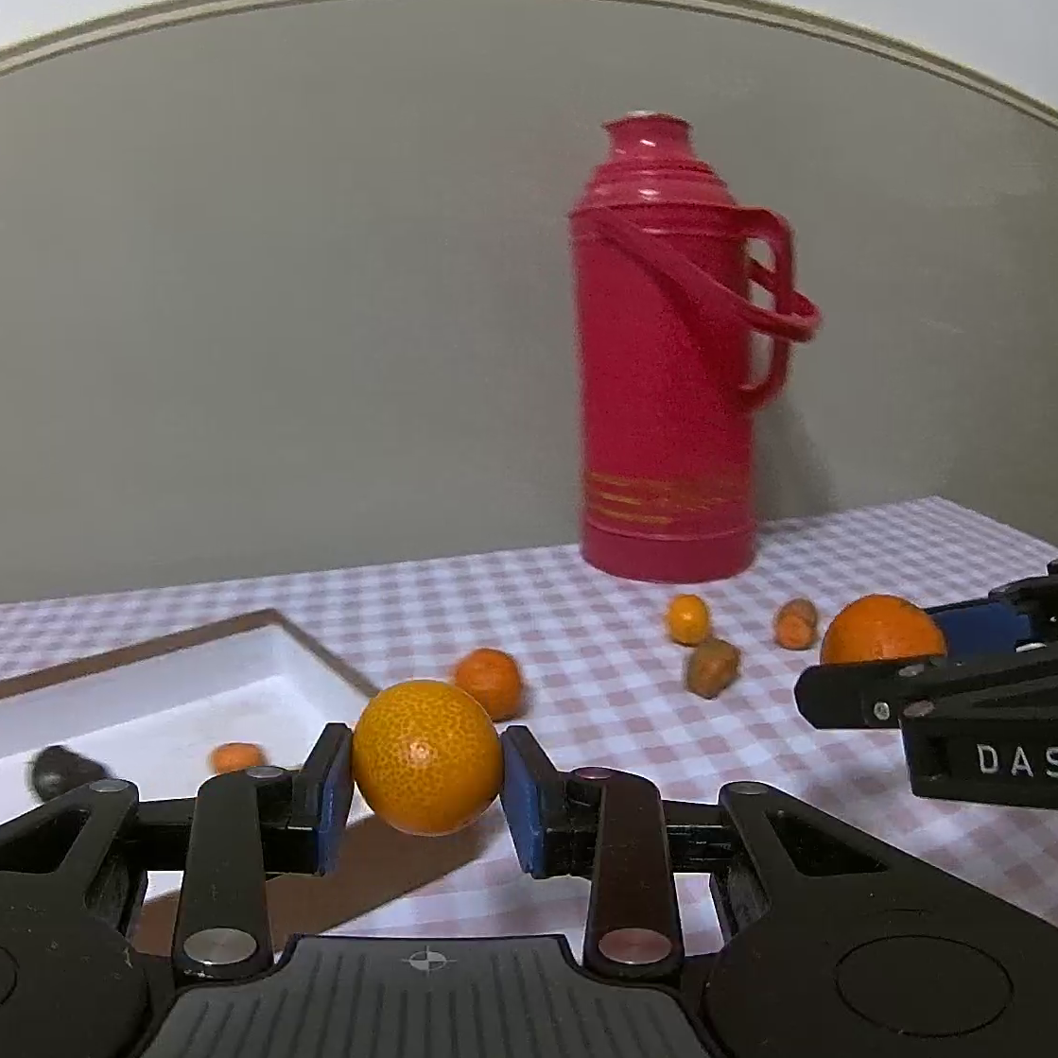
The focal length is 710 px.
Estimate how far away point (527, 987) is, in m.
0.056
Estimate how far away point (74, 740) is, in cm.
36.4
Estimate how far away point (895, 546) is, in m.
0.554
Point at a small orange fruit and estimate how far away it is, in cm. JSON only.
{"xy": [425, 753], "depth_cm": 13.6}
